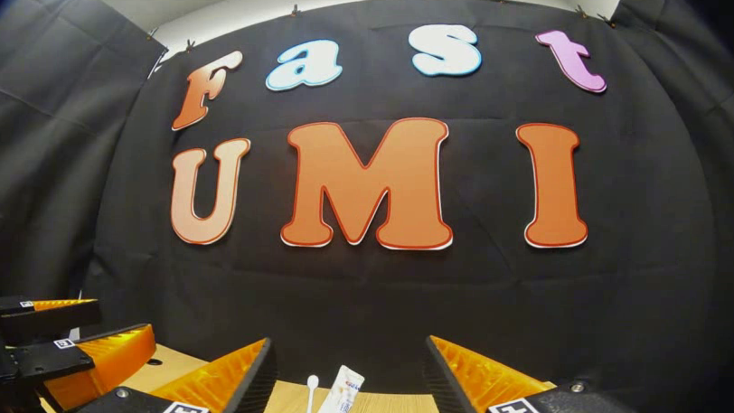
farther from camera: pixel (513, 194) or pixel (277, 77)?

Pixel (277, 77)

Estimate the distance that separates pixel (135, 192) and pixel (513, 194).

Approximately 105.9 cm

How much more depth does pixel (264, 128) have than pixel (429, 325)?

Approximately 17.2 cm

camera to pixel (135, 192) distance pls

Approximately 71.8 cm

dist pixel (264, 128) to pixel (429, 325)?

Approximately 64.4 cm

